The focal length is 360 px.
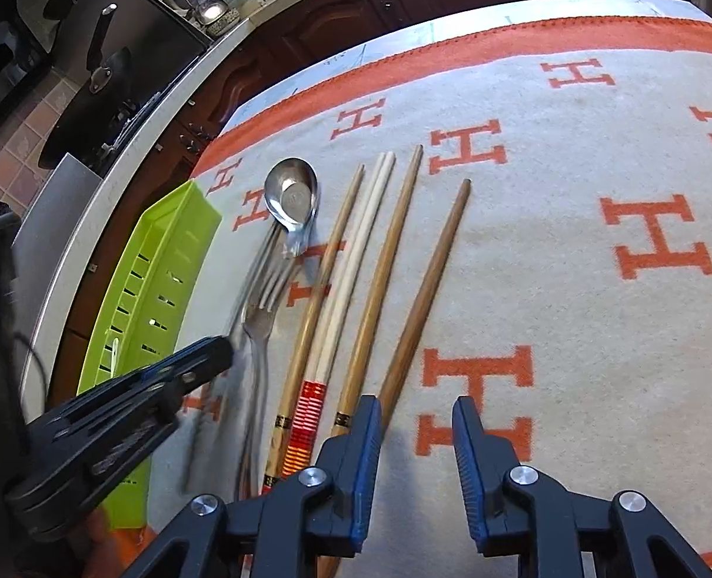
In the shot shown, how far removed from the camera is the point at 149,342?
0.810 feet

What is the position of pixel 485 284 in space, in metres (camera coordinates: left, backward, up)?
(-0.057, -0.151, 0.003)

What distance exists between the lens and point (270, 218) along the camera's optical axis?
0.270m

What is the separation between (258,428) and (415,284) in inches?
4.46

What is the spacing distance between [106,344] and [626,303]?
0.410 meters

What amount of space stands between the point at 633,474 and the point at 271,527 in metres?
0.116

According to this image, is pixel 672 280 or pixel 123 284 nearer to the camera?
pixel 672 280

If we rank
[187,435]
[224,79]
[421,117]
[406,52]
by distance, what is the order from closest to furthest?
1. [187,435]
2. [421,117]
3. [406,52]
4. [224,79]

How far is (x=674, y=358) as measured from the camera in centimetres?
9.3

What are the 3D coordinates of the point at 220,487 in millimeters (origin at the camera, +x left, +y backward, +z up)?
(84, -178, -112)

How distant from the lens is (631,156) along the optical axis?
138mm

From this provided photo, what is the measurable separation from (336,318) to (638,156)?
18.2cm

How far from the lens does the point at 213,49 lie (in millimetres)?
626

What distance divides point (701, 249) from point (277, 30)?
100.1 cm

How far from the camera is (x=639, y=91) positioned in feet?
0.502

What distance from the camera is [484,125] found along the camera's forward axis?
20.2 cm

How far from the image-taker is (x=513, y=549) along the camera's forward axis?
0.186 feet

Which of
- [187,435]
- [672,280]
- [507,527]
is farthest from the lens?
[187,435]

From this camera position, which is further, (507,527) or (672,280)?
(672,280)

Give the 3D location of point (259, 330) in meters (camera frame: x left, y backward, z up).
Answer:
(0.058, -0.210, -0.024)

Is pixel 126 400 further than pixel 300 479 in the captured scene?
Yes

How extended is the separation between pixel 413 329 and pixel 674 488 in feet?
0.417

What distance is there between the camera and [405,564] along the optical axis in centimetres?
11.1
